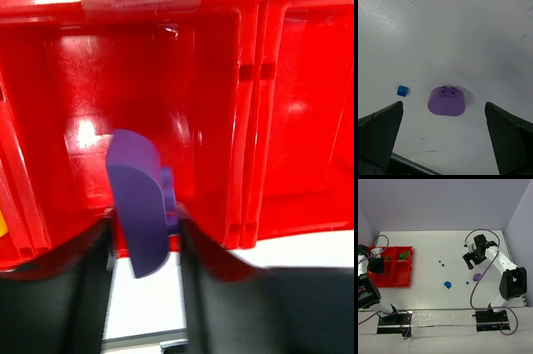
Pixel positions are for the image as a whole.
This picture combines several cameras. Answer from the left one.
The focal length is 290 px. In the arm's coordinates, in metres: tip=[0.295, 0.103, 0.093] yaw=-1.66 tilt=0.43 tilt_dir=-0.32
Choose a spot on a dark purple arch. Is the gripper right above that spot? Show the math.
Dark purple arch: at (138, 203)
Going straight down, the gripper lands at: (147, 213)
Error right in the picture ≈ -0.005 m
Error up in the picture ≈ 0.020 m
Picture right, in the arm's axes = (cos(yaw), sin(yaw)) = (cos(-1.66), sin(-1.66)) = (-0.089, -0.996)
Picture up, in the arm's axes = (-sin(yaw), cos(yaw)) = (0.996, -0.089)
Move = error right · picture right + error up · picture up = -0.005 · (-0.089, -0.996) + 0.020 · (0.996, -0.089) = (0.020, 0.003) m
Goal = tip + move = (0.295, 0.103) + (0.020, 0.003) = (0.315, 0.106) m
Distance to move = √(0.020² + 0.003²) = 0.02022 m
Lined up (within 0.02 m)? 0.02022 ≥ 0.02, so no
